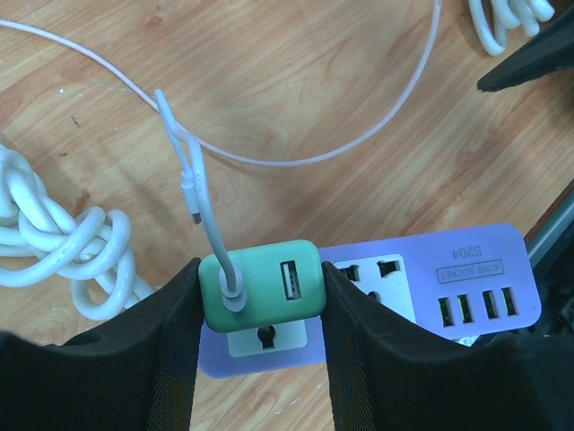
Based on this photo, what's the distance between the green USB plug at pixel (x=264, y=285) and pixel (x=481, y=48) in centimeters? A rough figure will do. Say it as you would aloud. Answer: Twenty-six centimetres
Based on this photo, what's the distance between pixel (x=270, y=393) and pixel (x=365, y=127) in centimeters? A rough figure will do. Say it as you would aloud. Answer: Seventeen centimetres
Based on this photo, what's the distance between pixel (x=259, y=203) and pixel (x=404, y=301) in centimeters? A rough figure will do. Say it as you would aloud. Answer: Ten centimetres
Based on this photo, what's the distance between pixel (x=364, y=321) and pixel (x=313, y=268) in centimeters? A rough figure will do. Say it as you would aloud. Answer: Four centimetres
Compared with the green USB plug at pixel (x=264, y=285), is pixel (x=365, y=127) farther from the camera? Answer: Yes
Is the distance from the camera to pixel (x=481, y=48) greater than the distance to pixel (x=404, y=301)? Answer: Yes
